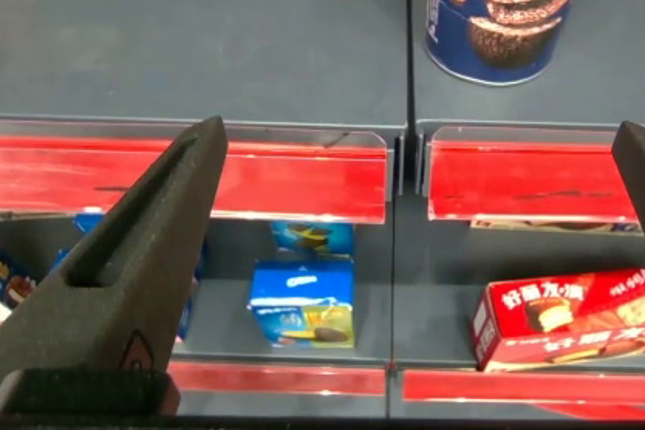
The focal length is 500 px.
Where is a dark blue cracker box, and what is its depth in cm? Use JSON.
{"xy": [302, 290], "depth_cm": 48.1}
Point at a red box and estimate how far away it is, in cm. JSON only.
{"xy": [566, 319], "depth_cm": 49.3}
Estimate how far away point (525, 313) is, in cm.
49.7
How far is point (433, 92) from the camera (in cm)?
25.8
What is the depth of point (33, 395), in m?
0.059
